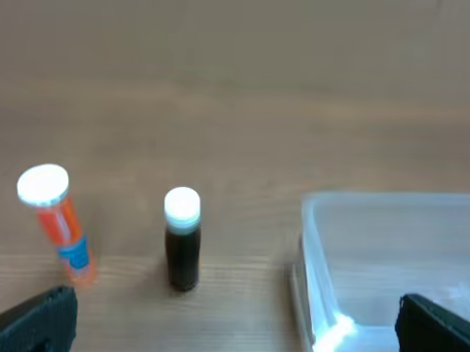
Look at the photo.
Question: Which lies nearer to the arm's fingertips, the orange bottle seen at x=59, y=227 or the container seen at x=421, y=248?
Answer: The orange bottle

